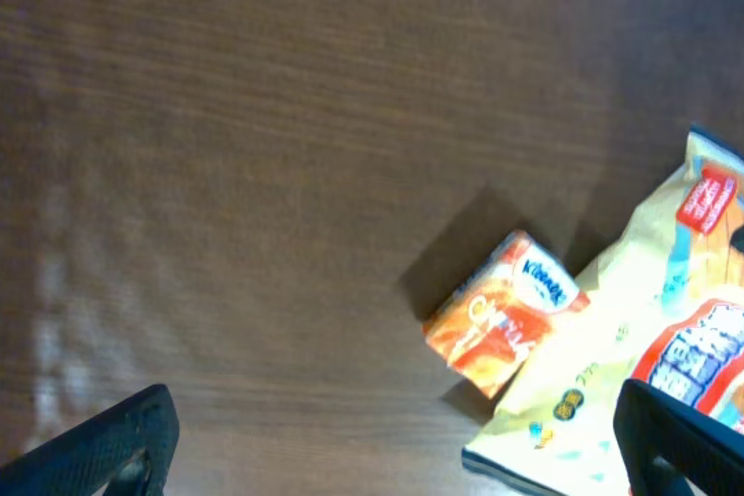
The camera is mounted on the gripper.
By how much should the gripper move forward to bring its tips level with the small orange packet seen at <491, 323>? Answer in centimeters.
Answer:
11.7 cm
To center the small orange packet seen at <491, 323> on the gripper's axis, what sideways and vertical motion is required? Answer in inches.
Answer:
1.9 in right, 2.4 in down
